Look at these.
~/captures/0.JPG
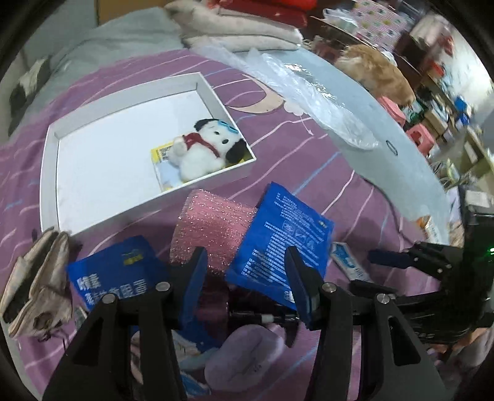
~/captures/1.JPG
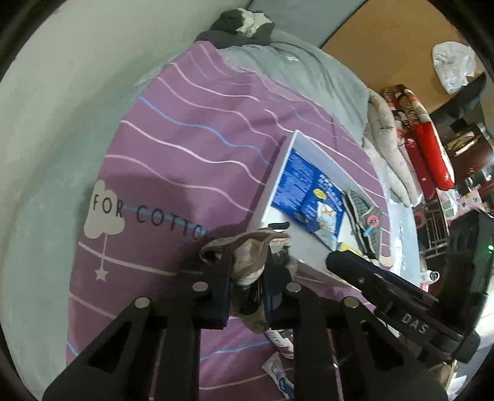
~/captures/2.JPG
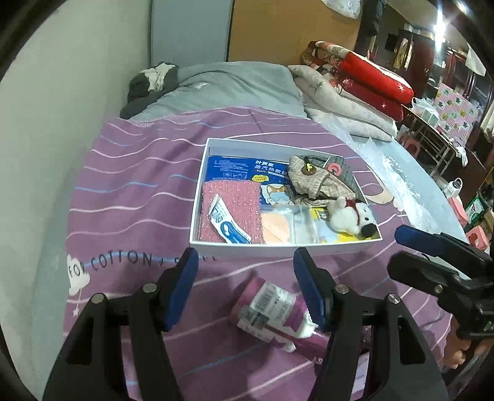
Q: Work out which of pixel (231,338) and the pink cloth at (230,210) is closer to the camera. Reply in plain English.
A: Pixel (231,338), by the look of it.
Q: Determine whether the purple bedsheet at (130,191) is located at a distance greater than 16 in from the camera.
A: No.
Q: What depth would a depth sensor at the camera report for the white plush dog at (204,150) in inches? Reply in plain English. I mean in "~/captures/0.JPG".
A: Somewhere near 6.9 in.
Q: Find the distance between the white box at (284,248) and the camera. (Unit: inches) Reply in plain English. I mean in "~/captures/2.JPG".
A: It's 8.1 in away.
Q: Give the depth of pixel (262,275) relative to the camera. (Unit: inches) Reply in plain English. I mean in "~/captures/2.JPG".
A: It's about 8.0 in away.
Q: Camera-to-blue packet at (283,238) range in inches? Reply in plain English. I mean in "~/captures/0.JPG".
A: 6.8 in.
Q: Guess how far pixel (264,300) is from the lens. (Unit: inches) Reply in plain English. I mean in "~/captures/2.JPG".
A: Maybe 5.8 in.
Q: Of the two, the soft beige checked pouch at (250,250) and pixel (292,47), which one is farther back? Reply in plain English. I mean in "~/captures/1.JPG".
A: The more distant is pixel (292,47).
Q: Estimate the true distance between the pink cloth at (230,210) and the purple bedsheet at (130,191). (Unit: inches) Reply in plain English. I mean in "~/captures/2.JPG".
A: Around 5.5 in.
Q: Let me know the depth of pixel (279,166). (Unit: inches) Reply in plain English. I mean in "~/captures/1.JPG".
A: Roughly 9.7 in.
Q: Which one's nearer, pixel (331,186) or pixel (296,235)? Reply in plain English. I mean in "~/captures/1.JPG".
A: The nearer one is pixel (296,235).
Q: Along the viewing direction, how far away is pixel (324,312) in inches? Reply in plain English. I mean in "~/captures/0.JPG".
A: Its depth is about 2.5 in.
